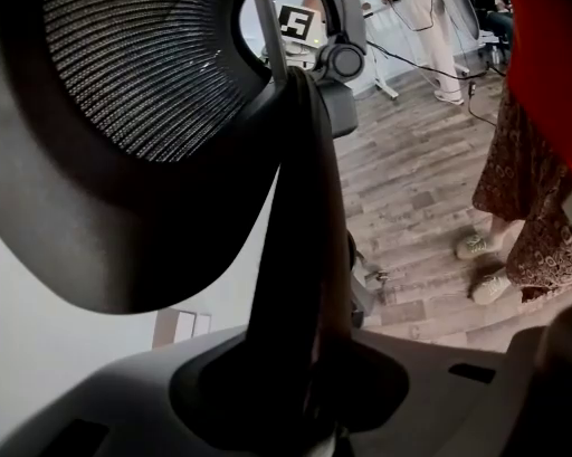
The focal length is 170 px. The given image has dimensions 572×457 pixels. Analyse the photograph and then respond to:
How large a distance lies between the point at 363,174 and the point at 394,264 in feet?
2.425

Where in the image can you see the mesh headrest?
(143, 58)

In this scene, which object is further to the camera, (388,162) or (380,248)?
(388,162)

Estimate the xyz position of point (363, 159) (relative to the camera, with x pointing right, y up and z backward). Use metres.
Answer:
(0.643, 0.589, -1.299)

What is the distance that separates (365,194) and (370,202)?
0.082 m

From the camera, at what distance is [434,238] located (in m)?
0.748

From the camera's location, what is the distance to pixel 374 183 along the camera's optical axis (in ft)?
3.744

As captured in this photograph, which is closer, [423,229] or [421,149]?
[423,229]

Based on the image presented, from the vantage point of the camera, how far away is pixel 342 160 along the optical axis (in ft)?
4.791

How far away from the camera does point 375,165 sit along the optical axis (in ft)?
3.925

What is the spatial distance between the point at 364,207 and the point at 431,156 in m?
0.609

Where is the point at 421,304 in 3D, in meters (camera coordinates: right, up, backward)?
(0.691, -0.372, -0.664)

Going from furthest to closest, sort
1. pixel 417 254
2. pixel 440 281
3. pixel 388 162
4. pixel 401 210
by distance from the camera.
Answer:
pixel 388 162
pixel 401 210
pixel 417 254
pixel 440 281

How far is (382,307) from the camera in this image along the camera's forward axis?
78.6 cm

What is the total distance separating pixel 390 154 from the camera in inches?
44.98

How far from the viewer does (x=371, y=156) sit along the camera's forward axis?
49.49 inches

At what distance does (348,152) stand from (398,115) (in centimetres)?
60.2

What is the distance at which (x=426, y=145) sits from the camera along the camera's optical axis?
96.3 cm
